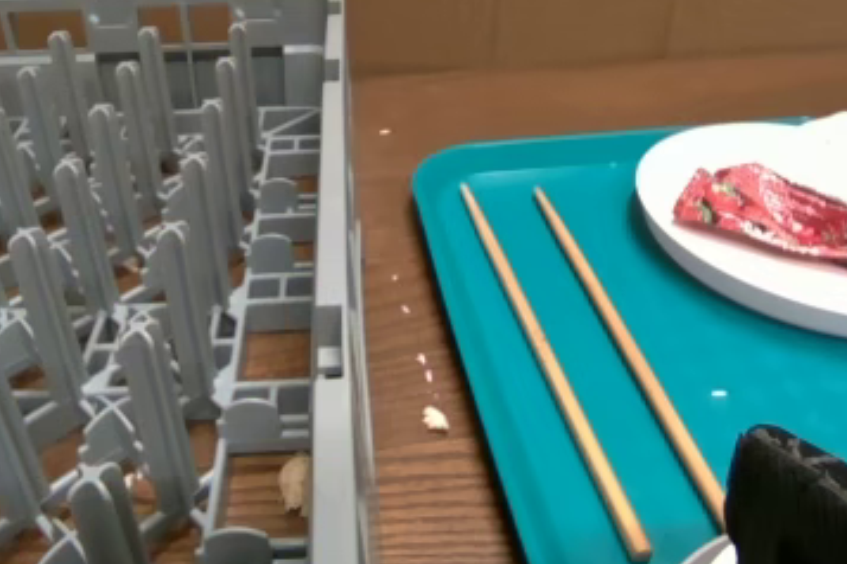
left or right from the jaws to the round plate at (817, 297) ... right
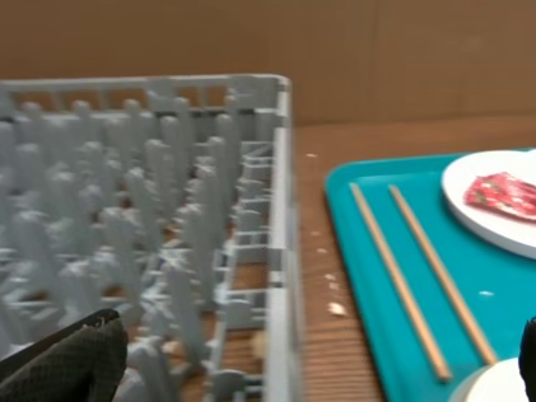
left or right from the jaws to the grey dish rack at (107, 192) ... left
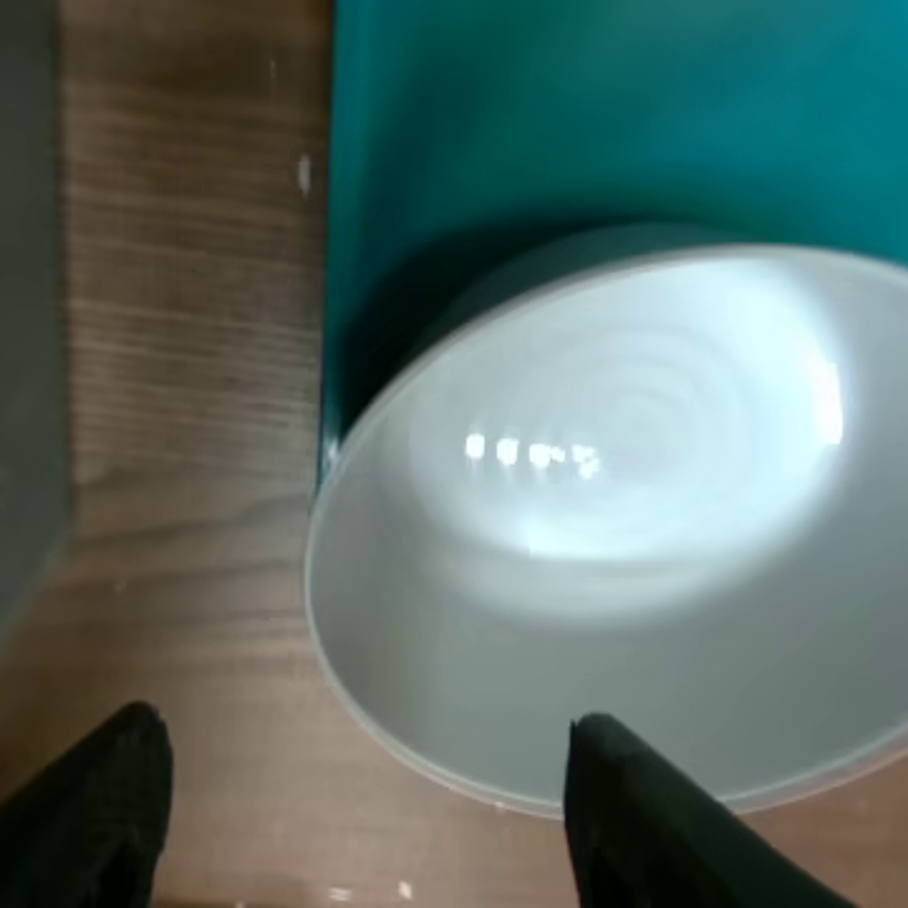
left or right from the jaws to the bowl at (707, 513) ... right
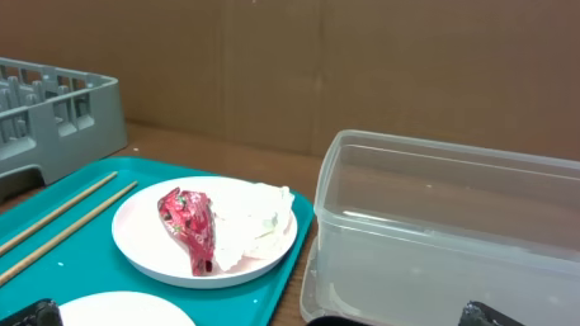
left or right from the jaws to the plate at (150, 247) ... left
